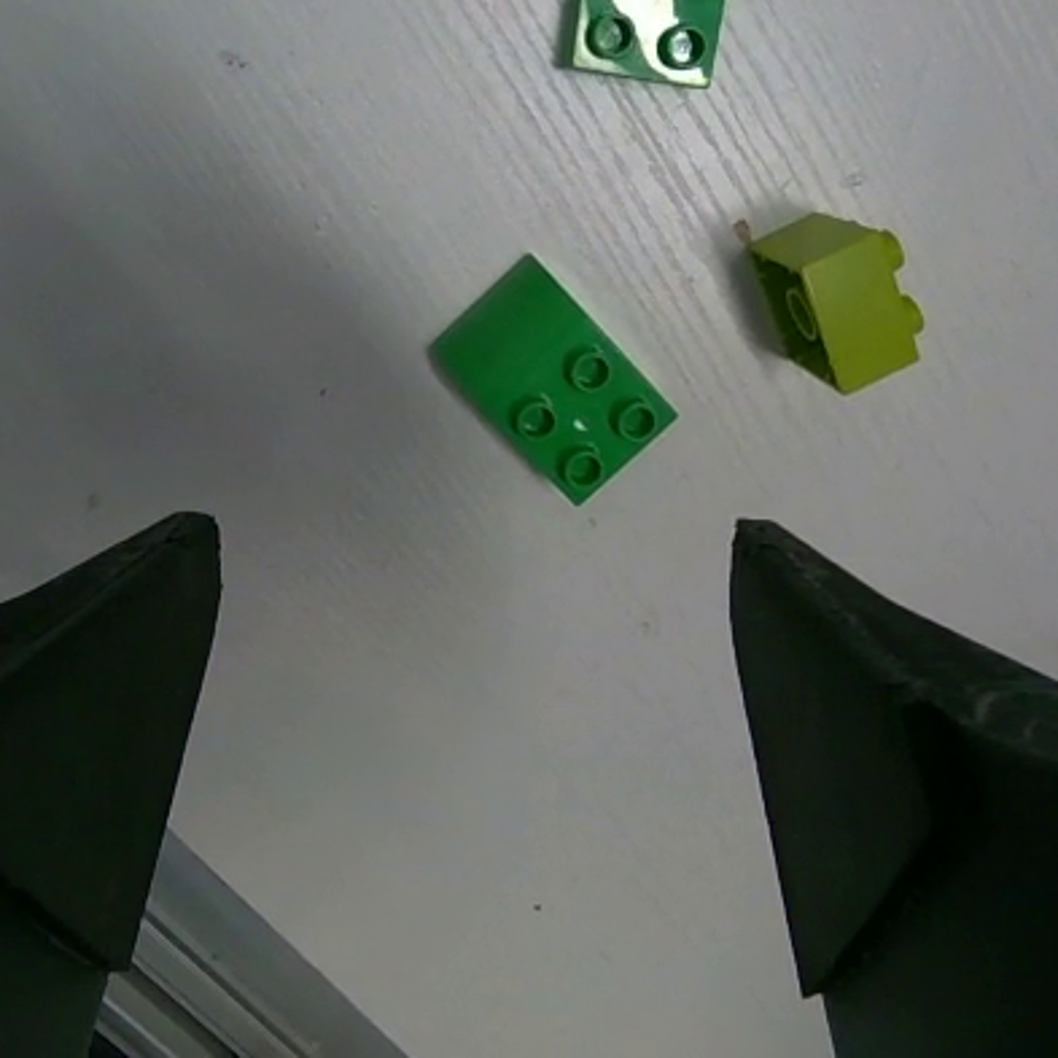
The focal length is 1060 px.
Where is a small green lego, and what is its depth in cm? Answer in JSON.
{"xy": [523, 356], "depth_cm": 23.2}
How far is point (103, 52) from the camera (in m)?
0.217
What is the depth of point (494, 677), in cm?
27.6
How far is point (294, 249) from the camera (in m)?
0.235
